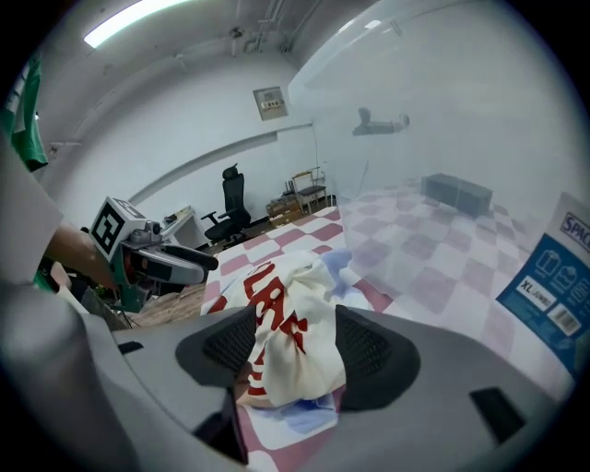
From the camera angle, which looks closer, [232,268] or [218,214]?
[232,268]

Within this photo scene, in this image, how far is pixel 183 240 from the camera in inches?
85.53

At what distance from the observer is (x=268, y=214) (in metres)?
2.58

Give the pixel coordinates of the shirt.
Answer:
(293, 318)

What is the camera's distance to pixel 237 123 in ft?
5.51

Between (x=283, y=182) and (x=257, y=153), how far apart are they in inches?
26.36

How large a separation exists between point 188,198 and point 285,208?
1677 millimetres

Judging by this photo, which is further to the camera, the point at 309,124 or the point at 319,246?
the point at 309,124

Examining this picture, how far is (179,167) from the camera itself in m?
1.70

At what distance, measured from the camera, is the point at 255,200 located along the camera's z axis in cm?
240.7

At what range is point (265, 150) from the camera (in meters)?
2.08

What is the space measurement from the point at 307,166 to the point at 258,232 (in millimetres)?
1505

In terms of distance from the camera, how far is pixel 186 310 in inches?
46.37

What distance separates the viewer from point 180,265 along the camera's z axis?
140 millimetres

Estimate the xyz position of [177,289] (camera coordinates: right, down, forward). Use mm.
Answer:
(-170, 73, 161)

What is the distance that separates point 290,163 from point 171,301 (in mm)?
2762

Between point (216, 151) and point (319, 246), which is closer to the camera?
point (319, 246)

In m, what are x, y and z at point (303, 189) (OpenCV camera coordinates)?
(0.159, -0.847, 2.266)
